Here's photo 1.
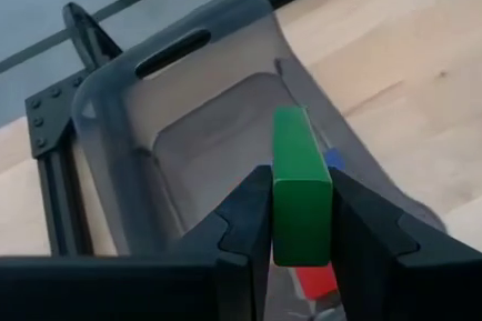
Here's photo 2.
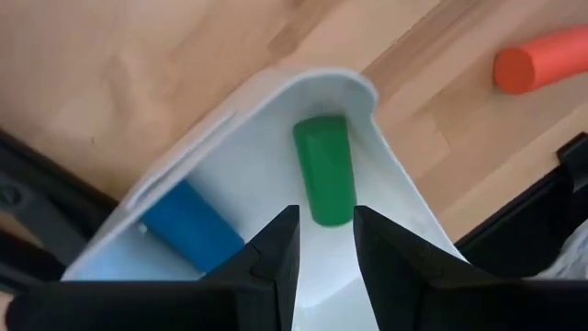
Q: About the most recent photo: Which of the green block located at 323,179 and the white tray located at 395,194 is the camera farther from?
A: the white tray
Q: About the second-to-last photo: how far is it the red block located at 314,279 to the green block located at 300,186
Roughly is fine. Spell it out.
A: six inches
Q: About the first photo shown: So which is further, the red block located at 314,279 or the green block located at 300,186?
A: the red block
